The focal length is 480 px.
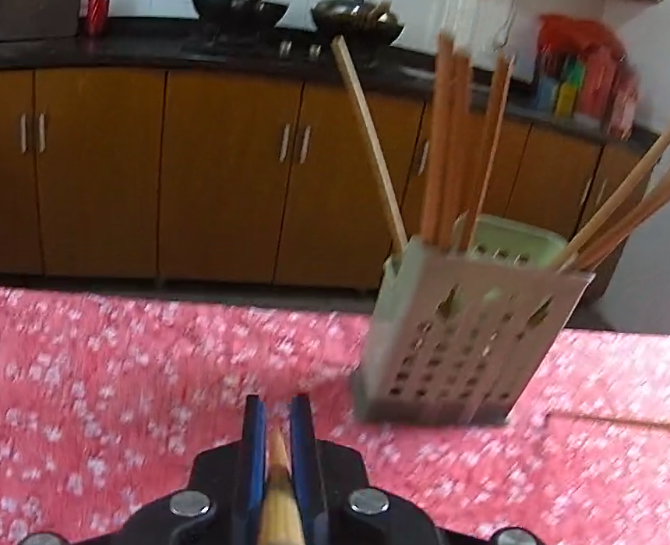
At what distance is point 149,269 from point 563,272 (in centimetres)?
133.7

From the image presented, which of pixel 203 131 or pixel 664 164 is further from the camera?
pixel 664 164

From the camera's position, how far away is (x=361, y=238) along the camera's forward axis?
1.538 metres

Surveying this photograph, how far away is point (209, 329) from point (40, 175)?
1119 mm

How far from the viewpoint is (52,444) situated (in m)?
0.243

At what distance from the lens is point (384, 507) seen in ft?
0.248

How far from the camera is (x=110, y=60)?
3.511ft

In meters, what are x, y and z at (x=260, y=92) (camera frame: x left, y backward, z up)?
(0.191, -1.224, 0.489)

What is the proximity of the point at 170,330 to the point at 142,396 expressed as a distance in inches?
3.02

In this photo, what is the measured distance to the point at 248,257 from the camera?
1.475 metres

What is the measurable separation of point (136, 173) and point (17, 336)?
1037 mm

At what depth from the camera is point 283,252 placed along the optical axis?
1493mm

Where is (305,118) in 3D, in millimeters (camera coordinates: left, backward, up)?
(77, -1290, 431)

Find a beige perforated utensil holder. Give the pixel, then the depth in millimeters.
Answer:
(467, 346), 306 millimeters

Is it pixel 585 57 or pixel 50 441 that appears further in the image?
pixel 585 57

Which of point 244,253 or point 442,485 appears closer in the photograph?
point 442,485

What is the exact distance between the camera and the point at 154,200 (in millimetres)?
1299

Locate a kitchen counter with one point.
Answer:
(124,54)

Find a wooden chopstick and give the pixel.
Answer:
(280,510)

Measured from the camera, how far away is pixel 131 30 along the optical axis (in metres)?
1.473
